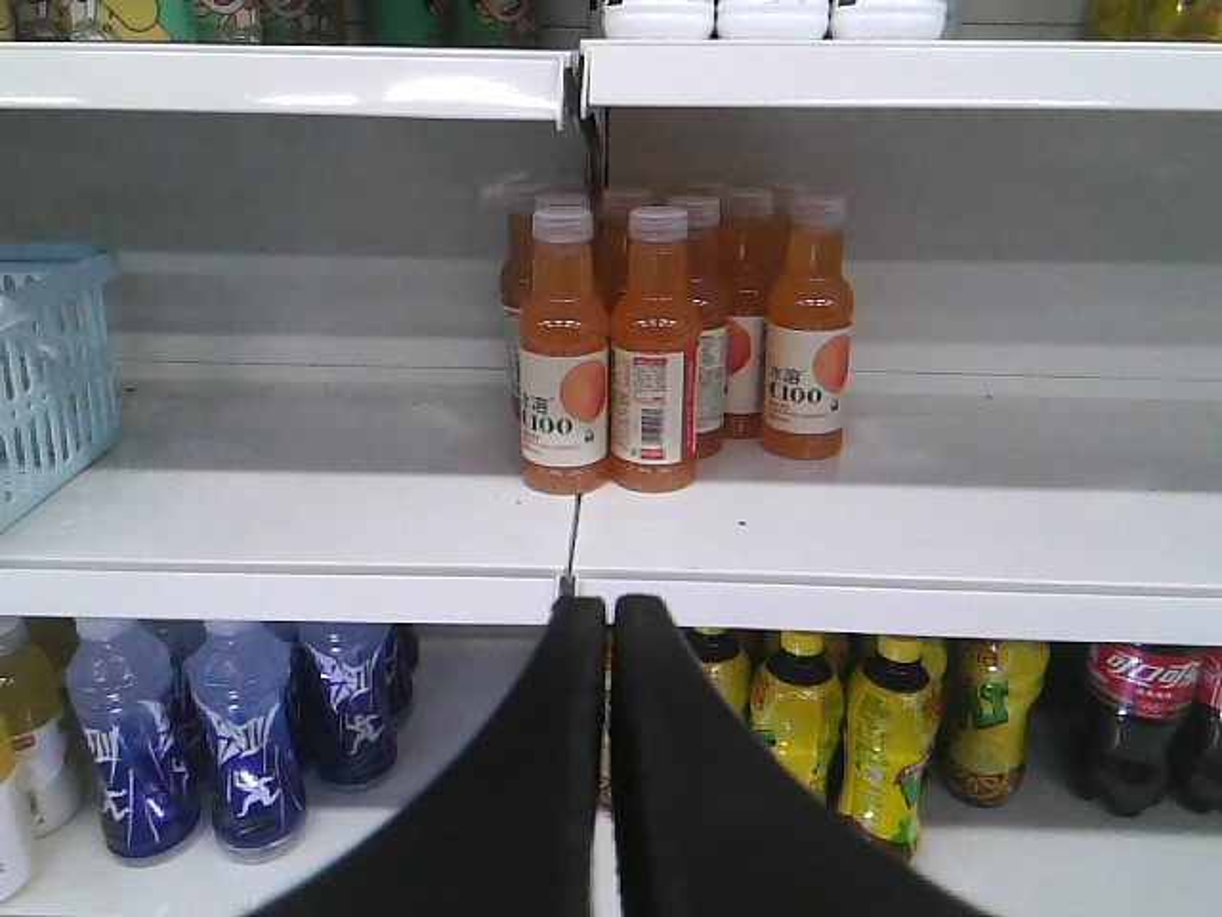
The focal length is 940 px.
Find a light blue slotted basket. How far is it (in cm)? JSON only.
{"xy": [58, 367], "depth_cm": 64.7}
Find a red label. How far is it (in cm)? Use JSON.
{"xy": [1152, 686], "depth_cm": 73.3}
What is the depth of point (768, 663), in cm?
69.3
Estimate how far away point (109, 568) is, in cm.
57.7
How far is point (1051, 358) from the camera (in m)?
0.860
